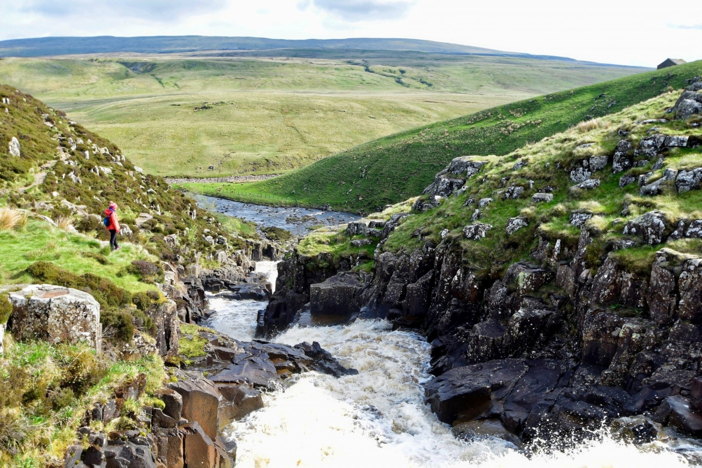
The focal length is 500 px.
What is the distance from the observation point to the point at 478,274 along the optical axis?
29812 millimetres

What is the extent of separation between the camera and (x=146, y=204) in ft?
180

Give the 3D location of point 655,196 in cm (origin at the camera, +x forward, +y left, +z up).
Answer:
(2666, -1628, 202)

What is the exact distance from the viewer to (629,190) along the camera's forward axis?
2914 centimetres

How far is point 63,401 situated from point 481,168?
123 feet

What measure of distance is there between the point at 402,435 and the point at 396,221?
24174 millimetres

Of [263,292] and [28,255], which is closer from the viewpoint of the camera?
[28,255]

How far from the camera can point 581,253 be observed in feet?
82.7

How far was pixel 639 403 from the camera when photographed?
18.8 meters

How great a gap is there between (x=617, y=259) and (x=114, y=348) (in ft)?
71.5

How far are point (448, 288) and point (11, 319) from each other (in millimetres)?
23036

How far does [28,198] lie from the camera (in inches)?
1447

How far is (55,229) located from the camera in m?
26.2

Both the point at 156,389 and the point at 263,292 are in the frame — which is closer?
the point at 156,389

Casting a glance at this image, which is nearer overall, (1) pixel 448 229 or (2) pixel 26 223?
(2) pixel 26 223

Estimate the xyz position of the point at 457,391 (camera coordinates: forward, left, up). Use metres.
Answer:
(22.50, -4.82, -7.08)

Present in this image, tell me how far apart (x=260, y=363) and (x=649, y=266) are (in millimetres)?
18575

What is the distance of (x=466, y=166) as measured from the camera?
46.3 meters

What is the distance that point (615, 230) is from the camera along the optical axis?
82.1ft

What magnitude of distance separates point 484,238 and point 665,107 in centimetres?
1917

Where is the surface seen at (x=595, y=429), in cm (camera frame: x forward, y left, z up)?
(1856, -910, -726)

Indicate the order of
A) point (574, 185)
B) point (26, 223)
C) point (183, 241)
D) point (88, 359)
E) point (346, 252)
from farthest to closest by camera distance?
point (183, 241)
point (346, 252)
point (574, 185)
point (26, 223)
point (88, 359)

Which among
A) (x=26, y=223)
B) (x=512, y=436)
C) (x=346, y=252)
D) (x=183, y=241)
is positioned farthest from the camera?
(x=183, y=241)
